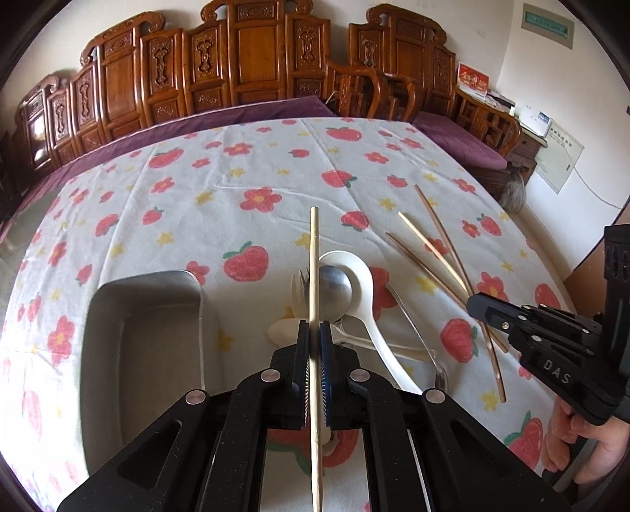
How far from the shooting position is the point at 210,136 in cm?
44.1

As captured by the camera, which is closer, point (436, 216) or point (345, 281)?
point (345, 281)

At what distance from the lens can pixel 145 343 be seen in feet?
0.606

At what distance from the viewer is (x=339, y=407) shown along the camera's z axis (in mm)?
69

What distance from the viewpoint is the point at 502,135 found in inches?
32.41

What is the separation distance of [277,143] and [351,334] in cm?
38.0

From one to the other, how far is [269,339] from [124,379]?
6.10 inches

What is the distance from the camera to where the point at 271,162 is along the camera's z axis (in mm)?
374

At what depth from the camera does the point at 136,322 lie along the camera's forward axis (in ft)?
0.640

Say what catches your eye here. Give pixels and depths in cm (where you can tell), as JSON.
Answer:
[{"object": "pale wooden chopstick", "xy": [314, 252]}, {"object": "grey metal tray", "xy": [142, 338], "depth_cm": 18.7}]

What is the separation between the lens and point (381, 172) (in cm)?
37.8

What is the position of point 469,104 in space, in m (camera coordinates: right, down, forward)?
(0.886, -0.935, 0.929)

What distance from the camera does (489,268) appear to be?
27.2cm

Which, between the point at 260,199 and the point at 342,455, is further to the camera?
the point at 260,199

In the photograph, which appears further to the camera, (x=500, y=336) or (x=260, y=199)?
(x=260, y=199)

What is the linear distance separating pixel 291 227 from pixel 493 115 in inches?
52.29

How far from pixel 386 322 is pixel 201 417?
19.3cm

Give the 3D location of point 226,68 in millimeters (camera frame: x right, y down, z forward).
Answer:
(-399, -909, 768)
